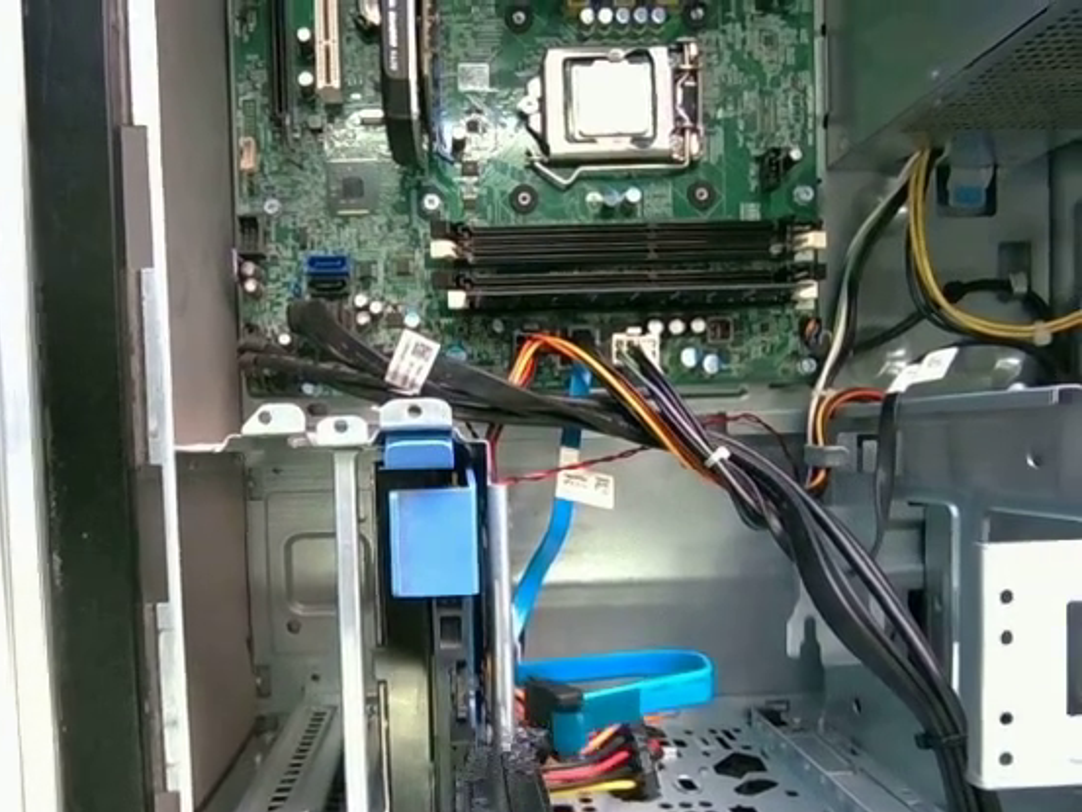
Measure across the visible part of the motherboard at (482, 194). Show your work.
True size ≈ 24.2 cm
Opposite edges: (237, 194), (818, 194)
Size in pixels = 818 - 237 = 581 px
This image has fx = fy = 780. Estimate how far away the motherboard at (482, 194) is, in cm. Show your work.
Depth = focal length · true size / size in pixels = 780 · 24.2 / 581 = 32.5 cm
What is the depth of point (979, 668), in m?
0.187
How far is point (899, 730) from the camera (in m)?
0.283
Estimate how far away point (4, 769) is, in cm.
35.0
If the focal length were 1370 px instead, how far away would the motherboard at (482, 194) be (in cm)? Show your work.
Depth = focal length · true size / size in pixels = 1370 · 24.2 / 581 = 57.1 cm
